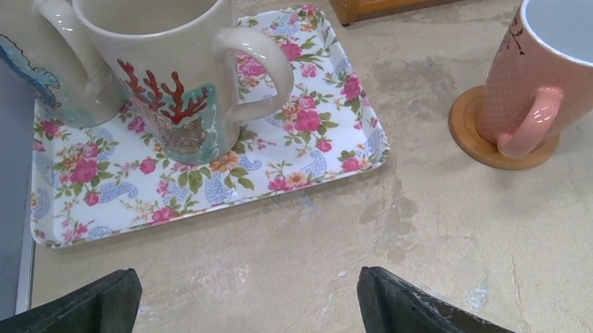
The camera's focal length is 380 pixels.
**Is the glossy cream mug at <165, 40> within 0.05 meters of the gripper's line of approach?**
no

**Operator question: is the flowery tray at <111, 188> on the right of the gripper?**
no

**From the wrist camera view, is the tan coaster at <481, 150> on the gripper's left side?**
no

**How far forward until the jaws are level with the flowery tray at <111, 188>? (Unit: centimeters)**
roughly 15.3 centimeters

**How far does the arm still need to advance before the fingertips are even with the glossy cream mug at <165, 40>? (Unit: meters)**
roughly 0.126 meters

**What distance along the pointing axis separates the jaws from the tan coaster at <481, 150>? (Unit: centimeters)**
roughly 17.0 centimeters

